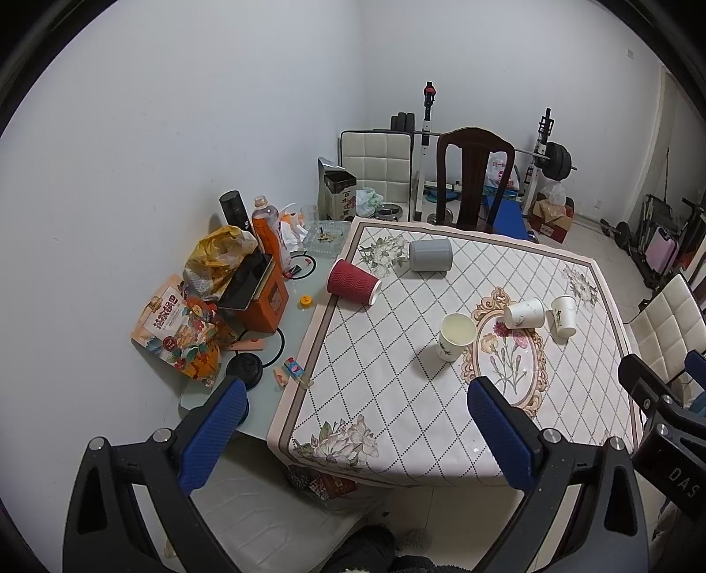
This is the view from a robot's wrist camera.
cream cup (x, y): <457, 336>
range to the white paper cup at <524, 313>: 53 cm
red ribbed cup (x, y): <353, 282>
